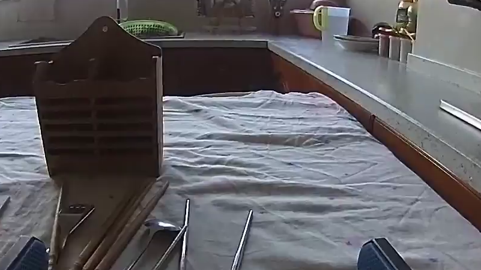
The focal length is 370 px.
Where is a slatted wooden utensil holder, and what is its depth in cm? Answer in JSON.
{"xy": [98, 95], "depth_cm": 39.8}
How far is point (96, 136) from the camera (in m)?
0.414
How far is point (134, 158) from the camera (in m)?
0.424
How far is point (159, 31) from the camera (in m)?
1.546
